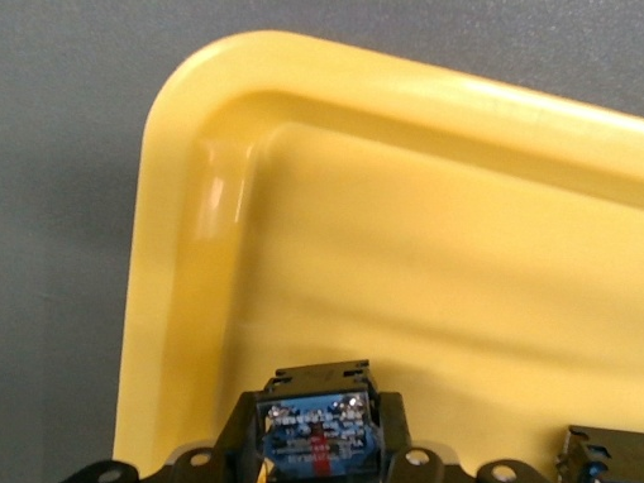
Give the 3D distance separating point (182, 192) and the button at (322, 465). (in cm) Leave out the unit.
8.5
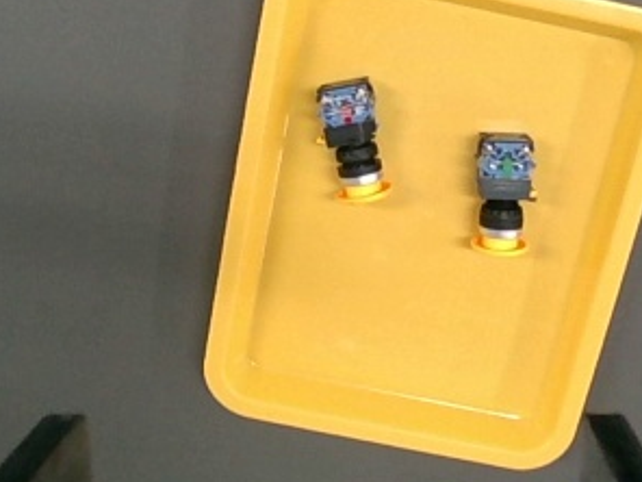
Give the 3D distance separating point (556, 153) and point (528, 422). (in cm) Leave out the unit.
20.3
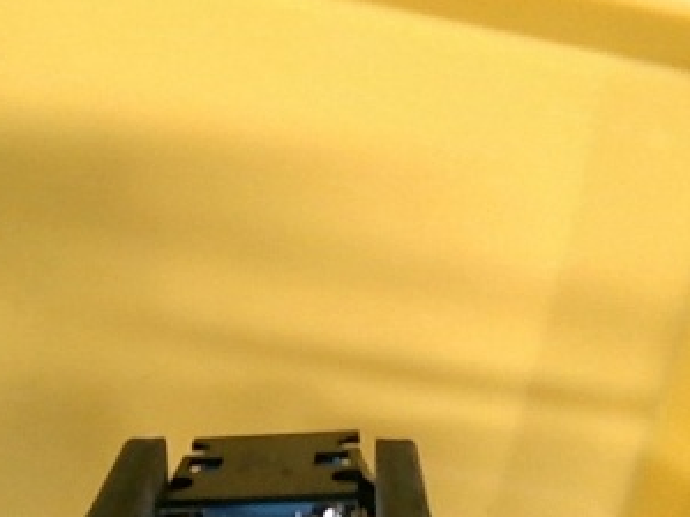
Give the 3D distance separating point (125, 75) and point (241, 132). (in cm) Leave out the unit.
2.8
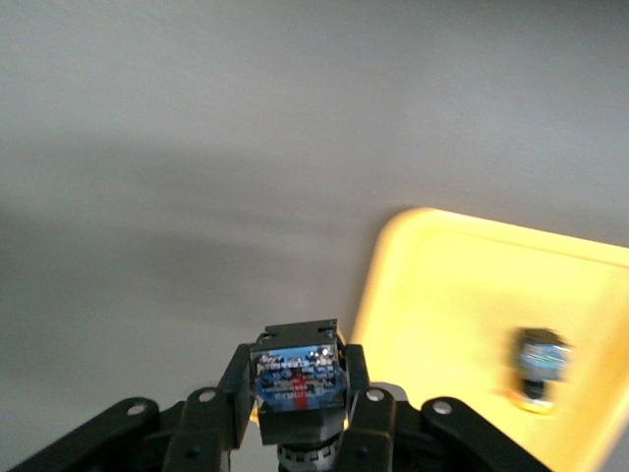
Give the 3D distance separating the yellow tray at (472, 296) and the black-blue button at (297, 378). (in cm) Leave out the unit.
26.3
